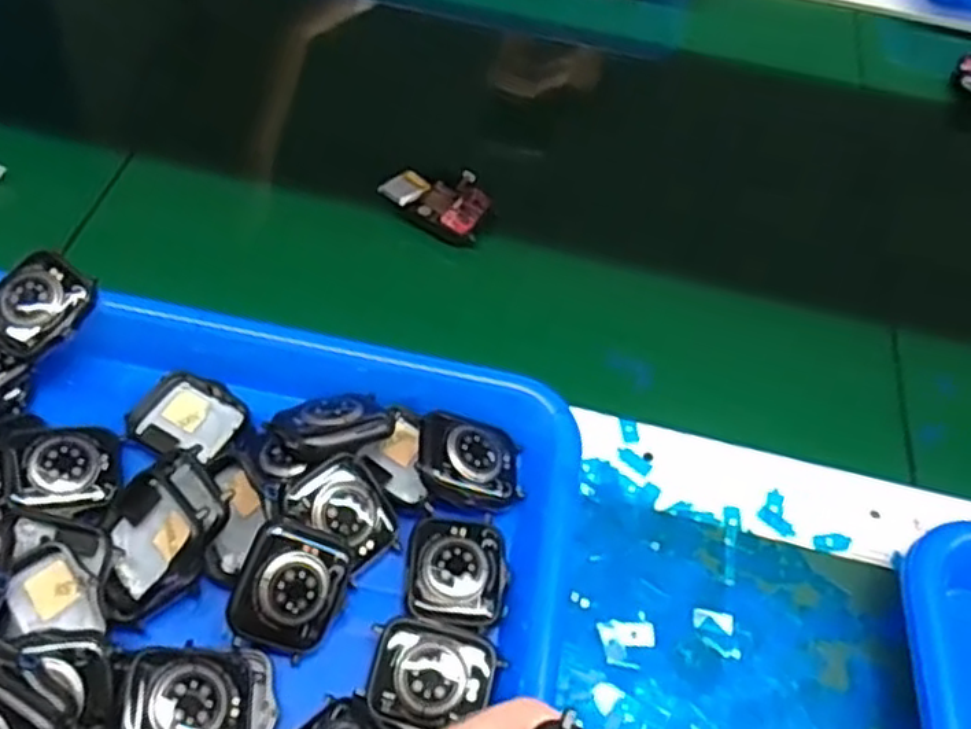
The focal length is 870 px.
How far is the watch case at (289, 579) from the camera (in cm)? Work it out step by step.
Opposite edges: (312, 529), (266, 651)
Physical size: about 4.7 cm
Apparent size = sqrt((312 - 266)^2 + (651 - 529)^2) = 130 px
Distance = focal length * physical size / apparent size = 870 * 4.7 / 130 = 31.5 cm
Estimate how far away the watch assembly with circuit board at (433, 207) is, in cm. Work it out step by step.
Opposite edges: (379, 196), (489, 196)
Physical size: about 5.8 cm
Apparent size = 489 - 379 = 110 px
Distance = focal length * physical size / apparent size = 870 * 5.8 / 110 = 45.9 cm
